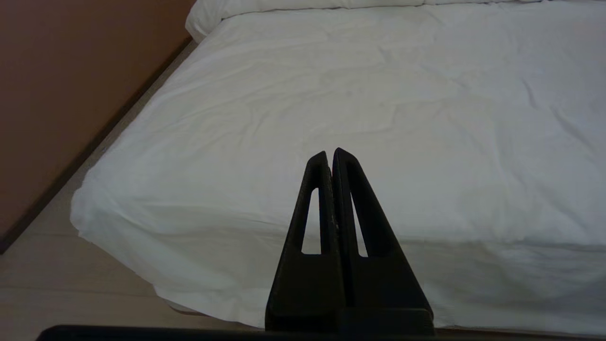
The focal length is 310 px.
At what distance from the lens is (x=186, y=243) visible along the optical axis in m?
0.503

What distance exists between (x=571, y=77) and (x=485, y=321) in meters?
0.565

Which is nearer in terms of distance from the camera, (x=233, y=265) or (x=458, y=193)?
(x=458, y=193)

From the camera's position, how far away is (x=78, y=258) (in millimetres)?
1037

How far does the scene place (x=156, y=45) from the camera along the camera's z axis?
78.32 inches

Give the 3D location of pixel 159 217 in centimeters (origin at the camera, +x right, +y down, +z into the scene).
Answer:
(-22.4, 6.5, 47.7)

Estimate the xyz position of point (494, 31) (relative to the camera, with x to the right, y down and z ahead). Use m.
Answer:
(0.560, -0.421, 0.879)

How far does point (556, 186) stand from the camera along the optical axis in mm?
436

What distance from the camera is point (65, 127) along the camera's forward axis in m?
1.300

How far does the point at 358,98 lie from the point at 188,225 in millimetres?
401

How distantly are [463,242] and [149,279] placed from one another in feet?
1.802

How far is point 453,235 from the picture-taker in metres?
0.420

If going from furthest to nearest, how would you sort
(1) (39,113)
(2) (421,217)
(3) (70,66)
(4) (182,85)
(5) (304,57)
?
(3) (70,66) > (1) (39,113) > (5) (304,57) > (4) (182,85) > (2) (421,217)

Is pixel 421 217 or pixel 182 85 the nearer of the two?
pixel 421 217

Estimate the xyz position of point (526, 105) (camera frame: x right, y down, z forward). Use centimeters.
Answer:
(43.6, -13.7, 58.9)

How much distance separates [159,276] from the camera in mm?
564

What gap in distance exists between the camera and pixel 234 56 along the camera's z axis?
78.3 centimetres

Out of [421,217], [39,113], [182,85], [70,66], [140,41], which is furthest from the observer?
[140,41]

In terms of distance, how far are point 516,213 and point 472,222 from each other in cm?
6.3

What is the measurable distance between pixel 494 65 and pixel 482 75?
74mm

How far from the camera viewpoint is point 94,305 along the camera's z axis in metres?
0.920

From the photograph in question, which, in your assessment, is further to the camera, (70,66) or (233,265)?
(70,66)

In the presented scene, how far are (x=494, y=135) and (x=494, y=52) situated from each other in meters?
0.393
